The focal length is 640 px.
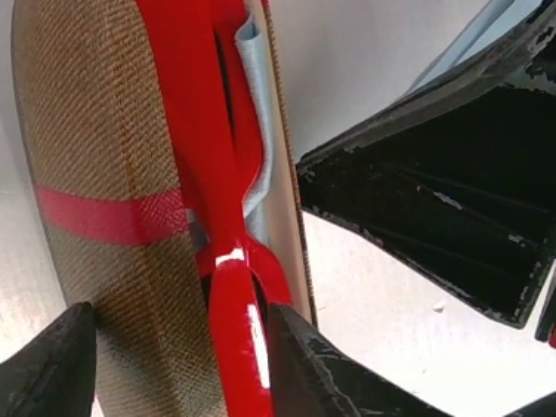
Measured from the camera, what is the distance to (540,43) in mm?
142

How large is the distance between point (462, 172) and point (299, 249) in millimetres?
52

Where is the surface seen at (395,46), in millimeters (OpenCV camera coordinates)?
(39, -55, 230)

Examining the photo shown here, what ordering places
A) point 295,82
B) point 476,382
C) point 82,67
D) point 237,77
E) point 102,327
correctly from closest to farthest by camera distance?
point 82,67 < point 102,327 < point 237,77 < point 295,82 < point 476,382

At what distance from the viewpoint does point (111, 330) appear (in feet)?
0.460

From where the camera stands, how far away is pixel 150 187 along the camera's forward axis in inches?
4.83

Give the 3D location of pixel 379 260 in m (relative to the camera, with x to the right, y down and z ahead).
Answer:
(0.037, 0.020, 0.250)

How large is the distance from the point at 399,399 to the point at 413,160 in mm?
97

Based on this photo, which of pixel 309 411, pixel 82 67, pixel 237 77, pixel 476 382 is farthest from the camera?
pixel 476 382

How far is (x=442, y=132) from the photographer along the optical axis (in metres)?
0.169

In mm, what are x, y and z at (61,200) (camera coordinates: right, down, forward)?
(-49, -2, 138)

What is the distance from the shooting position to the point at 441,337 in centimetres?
27.5

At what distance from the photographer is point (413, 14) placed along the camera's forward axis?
0.230m

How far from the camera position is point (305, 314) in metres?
0.200

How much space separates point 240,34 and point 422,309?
14.5 centimetres

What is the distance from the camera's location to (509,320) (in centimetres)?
17.0

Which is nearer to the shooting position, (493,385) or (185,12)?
(185,12)

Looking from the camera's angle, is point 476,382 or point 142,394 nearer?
point 142,394

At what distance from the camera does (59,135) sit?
13.1 cm

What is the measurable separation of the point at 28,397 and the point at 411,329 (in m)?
0.203

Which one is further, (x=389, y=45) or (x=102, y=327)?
(x=389, y=45)

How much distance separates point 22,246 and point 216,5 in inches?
3.58

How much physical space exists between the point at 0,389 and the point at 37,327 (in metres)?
0.115
